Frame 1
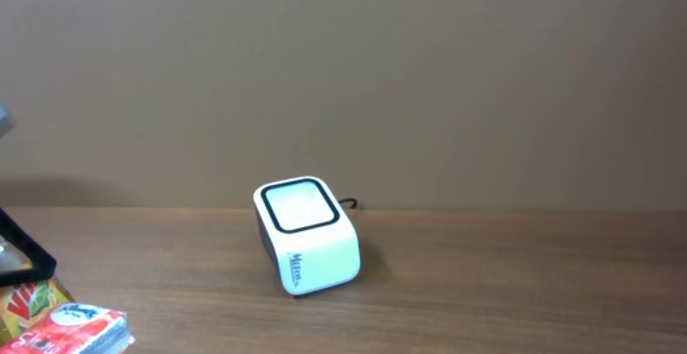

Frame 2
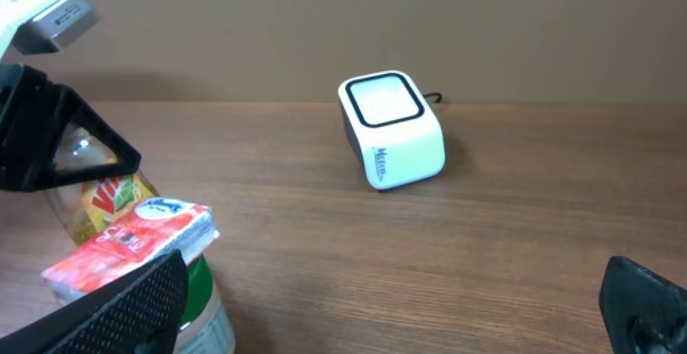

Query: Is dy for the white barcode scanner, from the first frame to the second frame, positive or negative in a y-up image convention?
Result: Positive
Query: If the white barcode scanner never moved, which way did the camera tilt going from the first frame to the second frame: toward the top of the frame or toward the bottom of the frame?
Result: Toward the bottom of the frame
